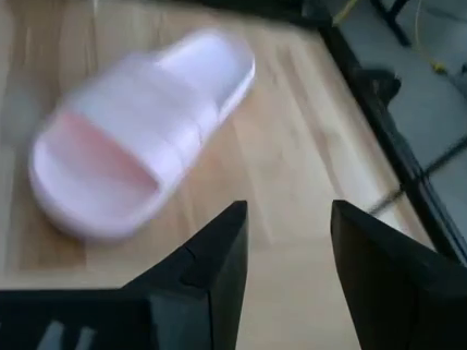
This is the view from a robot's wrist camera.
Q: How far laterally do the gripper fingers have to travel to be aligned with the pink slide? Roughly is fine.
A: Left: 10cm
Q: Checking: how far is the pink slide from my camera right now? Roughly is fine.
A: Roughly 24cm
